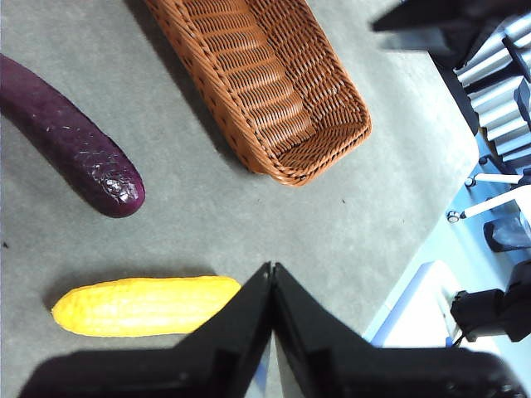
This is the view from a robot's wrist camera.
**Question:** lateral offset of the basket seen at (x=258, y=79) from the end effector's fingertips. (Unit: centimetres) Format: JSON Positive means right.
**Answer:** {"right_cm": -1.5}

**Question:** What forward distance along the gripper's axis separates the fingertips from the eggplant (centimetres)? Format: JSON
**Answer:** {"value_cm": 13.8}

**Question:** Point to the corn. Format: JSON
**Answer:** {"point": [145, 306]}

